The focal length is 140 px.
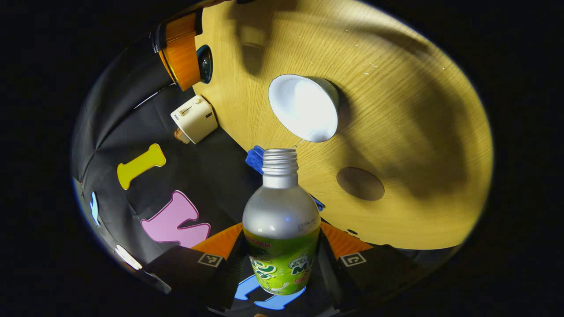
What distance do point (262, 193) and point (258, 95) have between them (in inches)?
9.66

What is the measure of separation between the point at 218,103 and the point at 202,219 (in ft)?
1.697

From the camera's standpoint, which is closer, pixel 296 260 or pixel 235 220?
pixel 296 260

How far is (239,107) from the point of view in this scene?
372mm

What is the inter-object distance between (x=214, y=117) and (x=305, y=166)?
0.531 meters

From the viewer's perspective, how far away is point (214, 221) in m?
0.455

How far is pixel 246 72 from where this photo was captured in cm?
22.0

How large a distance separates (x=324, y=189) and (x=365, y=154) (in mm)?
231

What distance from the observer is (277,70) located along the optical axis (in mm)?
173

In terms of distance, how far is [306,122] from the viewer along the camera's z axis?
160 mm

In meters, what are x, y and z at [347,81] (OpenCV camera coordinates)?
(0.074, -0.099, 0.121)

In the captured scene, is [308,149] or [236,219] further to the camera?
[236,219]

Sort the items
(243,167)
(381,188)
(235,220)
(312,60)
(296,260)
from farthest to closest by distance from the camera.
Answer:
(243,167)
(235,220)
(381,188)
(312,60)
(296,260)

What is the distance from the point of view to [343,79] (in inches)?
4.84

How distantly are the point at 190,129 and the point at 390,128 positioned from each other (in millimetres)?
683

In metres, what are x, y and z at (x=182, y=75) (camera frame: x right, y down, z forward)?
(-0.130, -0.127, 0.116)

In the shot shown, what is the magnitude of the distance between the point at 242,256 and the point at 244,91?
0.335 meters

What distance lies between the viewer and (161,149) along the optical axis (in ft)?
1.740

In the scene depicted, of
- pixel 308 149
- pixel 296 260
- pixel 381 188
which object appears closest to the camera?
pixel 296 260

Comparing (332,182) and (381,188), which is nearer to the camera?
(381,188)

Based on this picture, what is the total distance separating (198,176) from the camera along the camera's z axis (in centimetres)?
53.5

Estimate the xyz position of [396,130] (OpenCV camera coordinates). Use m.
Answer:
(0.133, -0.040, 0.120)

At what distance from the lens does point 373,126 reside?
142 mm
